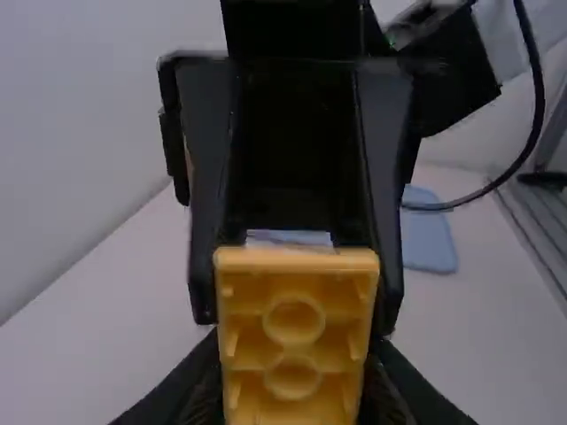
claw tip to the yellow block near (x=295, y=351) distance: 2.6 centimeters
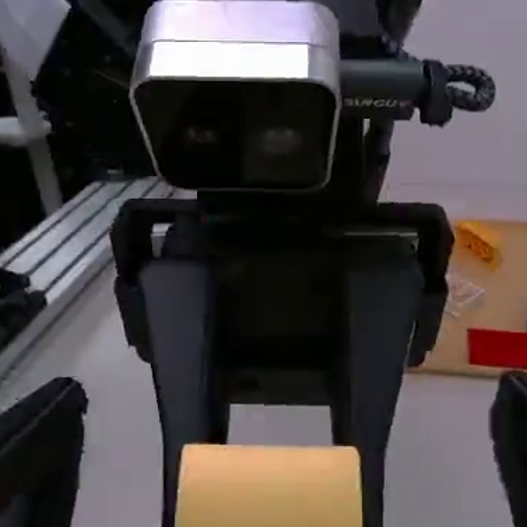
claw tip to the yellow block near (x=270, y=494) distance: 1.5 centimeters
